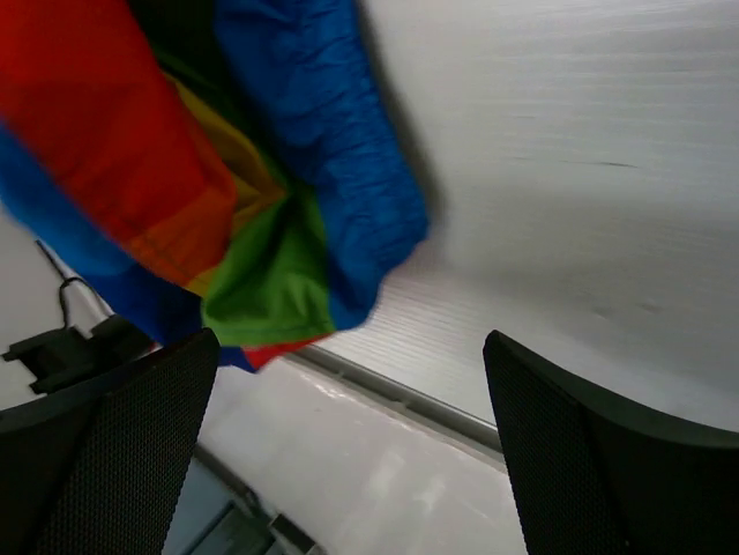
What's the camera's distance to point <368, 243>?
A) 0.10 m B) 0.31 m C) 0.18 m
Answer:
C) 0.18 m
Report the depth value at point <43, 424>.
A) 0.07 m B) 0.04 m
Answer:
A) 0.07 m
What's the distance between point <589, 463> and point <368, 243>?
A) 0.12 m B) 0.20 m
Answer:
A) 0.12 m
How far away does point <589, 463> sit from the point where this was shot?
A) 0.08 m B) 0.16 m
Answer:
A) 0.08 m
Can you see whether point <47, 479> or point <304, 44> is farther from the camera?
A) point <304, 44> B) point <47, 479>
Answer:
A) point <304, 44>
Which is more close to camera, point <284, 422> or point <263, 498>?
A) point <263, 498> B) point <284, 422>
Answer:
B) point <284, 422>
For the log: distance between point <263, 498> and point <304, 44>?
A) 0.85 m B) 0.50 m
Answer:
A) 0.85 m
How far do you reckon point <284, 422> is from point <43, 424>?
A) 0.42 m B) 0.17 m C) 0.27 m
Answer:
A) 0.42 m
